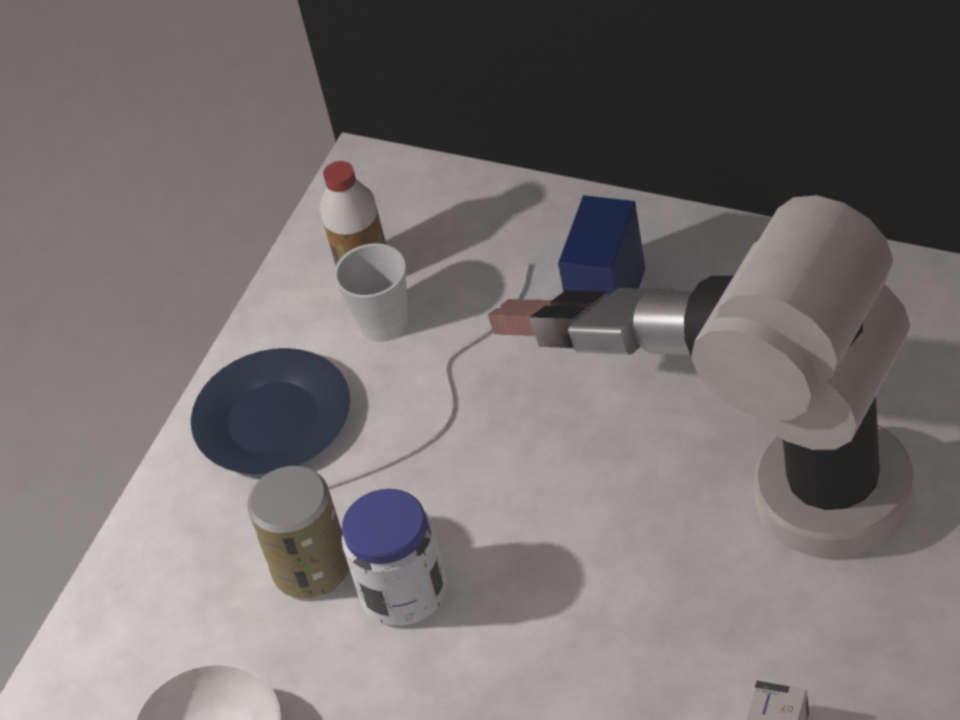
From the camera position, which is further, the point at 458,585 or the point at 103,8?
the point at 103,8

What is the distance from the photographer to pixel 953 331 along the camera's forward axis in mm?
2430

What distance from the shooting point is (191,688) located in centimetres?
226.7

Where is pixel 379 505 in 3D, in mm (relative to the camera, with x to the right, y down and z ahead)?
(-88, 128, 2259)

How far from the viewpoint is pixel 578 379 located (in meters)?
2.461

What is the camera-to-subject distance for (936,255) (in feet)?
8.187

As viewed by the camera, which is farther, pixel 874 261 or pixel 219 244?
pixel 219 244

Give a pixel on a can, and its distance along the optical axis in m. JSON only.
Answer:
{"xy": [298, 532], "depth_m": 2.261}

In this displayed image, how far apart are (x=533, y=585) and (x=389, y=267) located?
386 mm

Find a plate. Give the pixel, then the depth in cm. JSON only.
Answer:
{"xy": [270, 410], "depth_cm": 248.9}

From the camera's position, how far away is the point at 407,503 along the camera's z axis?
2256 mm

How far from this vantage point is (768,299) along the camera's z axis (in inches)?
81.03

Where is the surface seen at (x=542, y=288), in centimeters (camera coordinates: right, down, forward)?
(6.2, -7.1, 254.5)

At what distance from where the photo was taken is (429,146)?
2.693 metres

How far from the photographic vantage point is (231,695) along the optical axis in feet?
7.434

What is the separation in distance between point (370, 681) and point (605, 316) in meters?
0.383

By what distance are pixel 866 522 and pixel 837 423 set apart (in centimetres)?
15.7

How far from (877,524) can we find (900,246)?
1.196 ft

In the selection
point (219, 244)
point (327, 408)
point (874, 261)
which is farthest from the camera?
point (219, 244)
